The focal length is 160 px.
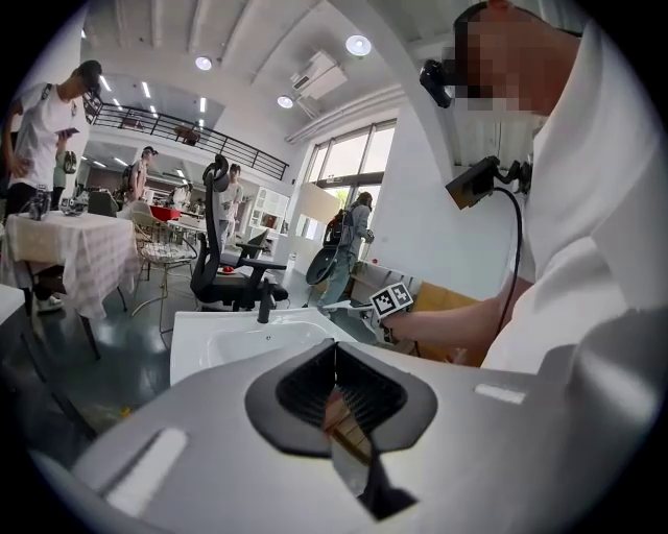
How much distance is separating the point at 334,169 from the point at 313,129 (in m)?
1.902

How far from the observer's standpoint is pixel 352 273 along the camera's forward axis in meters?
2.858

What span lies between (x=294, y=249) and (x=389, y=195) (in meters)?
2.161

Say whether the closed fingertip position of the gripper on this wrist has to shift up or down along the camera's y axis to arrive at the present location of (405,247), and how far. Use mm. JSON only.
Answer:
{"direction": "up", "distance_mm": 360}

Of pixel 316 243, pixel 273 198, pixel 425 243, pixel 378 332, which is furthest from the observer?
pixel 273 198

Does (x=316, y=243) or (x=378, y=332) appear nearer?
(x=378, y=332)

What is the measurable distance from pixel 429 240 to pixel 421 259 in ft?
1.074

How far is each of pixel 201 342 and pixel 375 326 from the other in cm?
48.6

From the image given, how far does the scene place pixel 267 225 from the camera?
196.59 inches

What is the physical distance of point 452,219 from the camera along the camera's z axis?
2.016m

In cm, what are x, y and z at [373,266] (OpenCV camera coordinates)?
(67.7, 0.9, 261.9)

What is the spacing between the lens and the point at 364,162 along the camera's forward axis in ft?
11.854

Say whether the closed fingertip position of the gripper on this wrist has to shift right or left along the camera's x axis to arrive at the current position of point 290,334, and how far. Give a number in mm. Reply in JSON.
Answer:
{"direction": "left", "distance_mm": 166}

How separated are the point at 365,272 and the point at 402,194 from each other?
1.588 meters

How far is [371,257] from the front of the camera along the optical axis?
292.2cm

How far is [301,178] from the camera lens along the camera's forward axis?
5324mm

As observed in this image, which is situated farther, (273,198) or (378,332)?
(273,198)

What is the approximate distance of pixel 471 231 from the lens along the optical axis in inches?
71.81

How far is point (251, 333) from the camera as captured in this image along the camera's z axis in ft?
1.547

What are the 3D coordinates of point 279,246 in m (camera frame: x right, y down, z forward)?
(-1.199, -0.430, 3.378)

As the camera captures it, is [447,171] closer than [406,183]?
Yes

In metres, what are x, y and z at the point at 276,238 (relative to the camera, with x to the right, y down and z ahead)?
(-1.832, -0.889, 4.844)

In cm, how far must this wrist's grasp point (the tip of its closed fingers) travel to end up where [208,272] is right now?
88.0

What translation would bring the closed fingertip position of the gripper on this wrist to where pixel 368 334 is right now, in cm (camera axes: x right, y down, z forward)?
(40.2, 73.3, 159.0)

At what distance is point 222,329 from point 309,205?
2.966 meters

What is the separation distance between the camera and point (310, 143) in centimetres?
508.2

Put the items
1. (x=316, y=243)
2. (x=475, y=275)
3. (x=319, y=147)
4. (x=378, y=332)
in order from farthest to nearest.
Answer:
1. (x=319, y=147)
2. (x=316, y=243)
3. (x=475, y=275)
4. (x=378, y=332)
